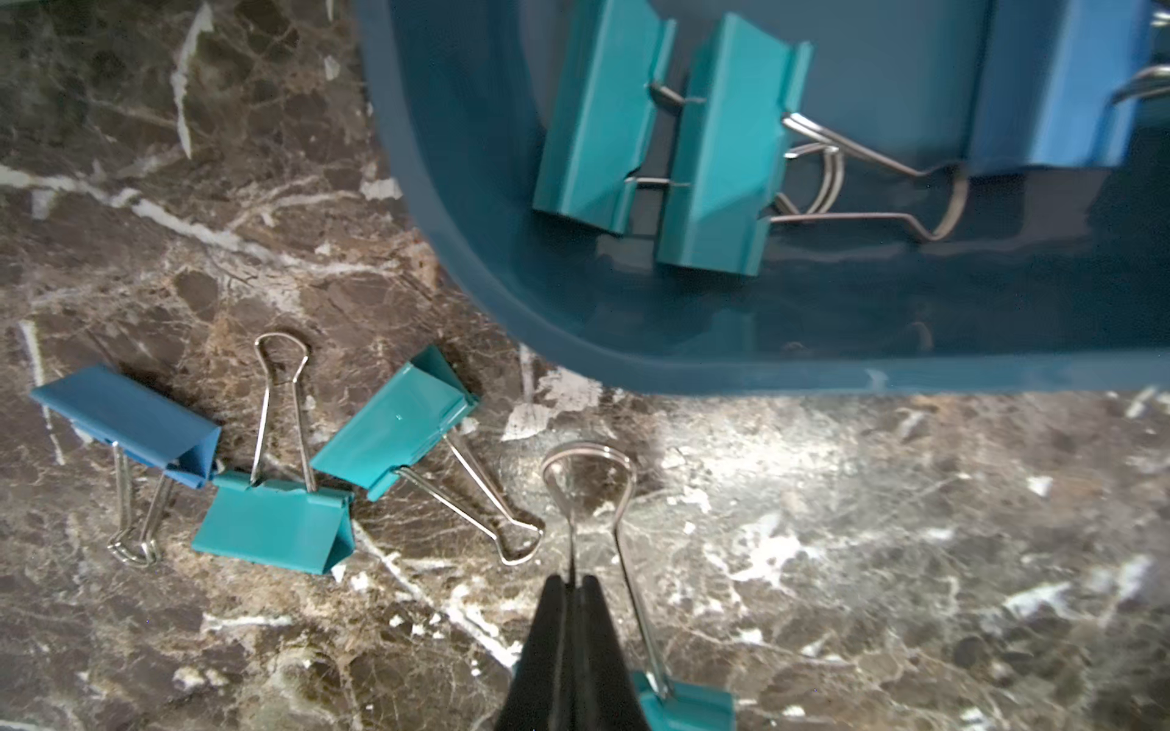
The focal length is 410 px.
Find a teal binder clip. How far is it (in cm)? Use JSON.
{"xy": [412, 415], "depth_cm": 13.3}
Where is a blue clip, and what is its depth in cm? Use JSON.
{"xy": [116, 409], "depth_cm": 14.2}
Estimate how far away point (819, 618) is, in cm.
15.3
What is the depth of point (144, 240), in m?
0.141
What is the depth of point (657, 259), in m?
0.113
